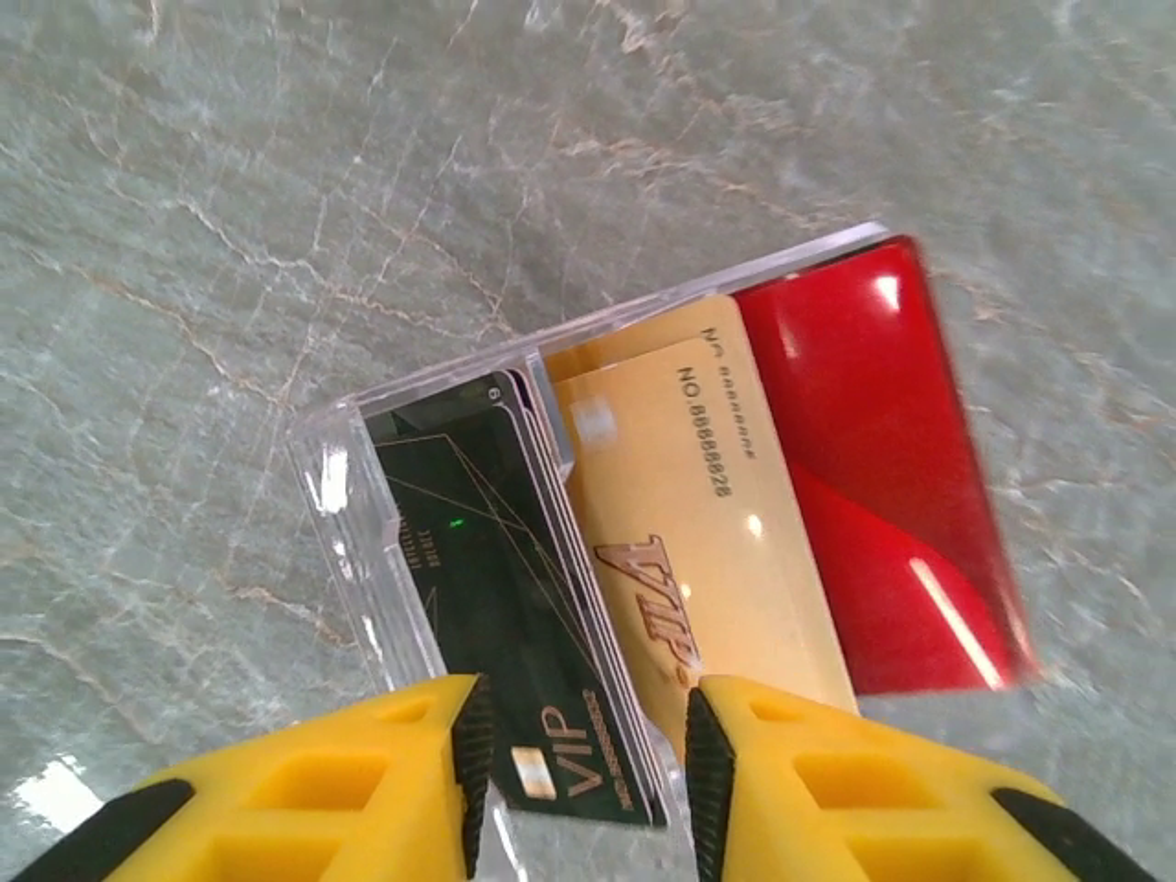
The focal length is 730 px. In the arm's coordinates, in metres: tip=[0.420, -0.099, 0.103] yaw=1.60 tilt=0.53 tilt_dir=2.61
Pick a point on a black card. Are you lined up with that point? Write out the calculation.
Black card: pixel (495, 607)
Where the gripper would land: (519, 623)
Offset right in the picture: about -0.004 m
Offset up in the picture: about 0.002 m
Picture right, in the arm's axes = (cos(yaw), sin(yaw)) = (cos(1.60), sin(1.60)) = (-0.029, 1.000)
Picture up, in the arm's axes = (-sin(yaw), cos(yaw)) = (-1.000, -0.029)
Move = offset right * picture right + offset up * picture up = -0.004 * (-0.029, 1.000) + 0.002 * (-1.000, -0.029) = (-0.002, -0.004) m
New position = tip + move = (0.420, -0.099) + (-0.002, -0.004) = (0.418, -0.103) m
Distance to move = sqrt((-0.002)^2 + (-0.004)^2) = 0.004 m
Lined up (within 0.02 m)? 0.004 < 0.02, so yes
